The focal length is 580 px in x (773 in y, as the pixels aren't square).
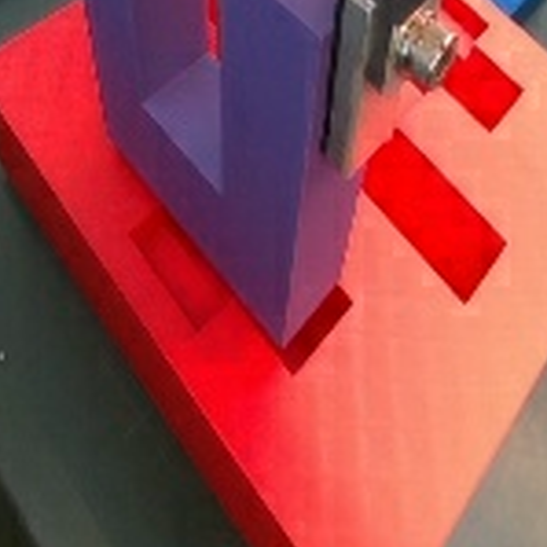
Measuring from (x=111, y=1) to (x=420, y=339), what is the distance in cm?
14.1

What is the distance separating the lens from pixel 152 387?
23.8cm

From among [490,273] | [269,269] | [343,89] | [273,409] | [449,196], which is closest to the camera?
[343,89]

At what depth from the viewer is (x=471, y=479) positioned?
20.2 cm

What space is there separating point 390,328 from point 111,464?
4.69 inches

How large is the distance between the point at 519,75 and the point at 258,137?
7.76 inches

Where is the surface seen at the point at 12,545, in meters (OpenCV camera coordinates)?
(-0.092, 0.072, 0.207)

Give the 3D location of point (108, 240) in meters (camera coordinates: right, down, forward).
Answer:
(-0.062, -0.010, 0.217)

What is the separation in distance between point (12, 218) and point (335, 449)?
0.580ft

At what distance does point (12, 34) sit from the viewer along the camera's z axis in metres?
0.319

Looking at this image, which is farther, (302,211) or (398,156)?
(398,156)

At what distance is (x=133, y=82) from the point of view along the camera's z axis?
185 millimetres

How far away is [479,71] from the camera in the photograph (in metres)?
0.297

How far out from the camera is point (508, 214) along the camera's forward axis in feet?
0.817

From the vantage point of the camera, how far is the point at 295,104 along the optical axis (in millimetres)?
126

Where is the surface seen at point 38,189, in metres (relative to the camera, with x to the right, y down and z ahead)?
(-0.099, -0.027, 0.239)

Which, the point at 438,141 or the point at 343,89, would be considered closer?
the point at 343,89

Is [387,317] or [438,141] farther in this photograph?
[438,141]

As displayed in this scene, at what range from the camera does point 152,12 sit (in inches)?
6.74

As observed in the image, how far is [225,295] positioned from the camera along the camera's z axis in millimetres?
239

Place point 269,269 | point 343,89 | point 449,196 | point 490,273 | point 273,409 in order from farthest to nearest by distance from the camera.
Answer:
point 449,196 → point 490,273 → point 273,409 → point 269,269 → point 343,89

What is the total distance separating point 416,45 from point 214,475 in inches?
6.01

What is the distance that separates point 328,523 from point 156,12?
132 mm
